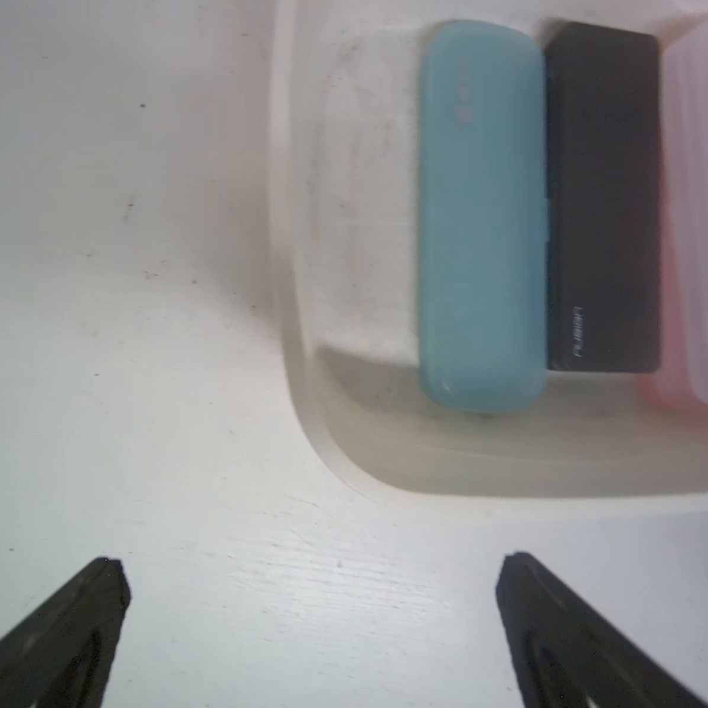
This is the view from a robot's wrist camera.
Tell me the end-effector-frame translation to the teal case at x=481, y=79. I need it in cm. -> 10.1 cm right; 11.6 cm up; 22.4 cm forward
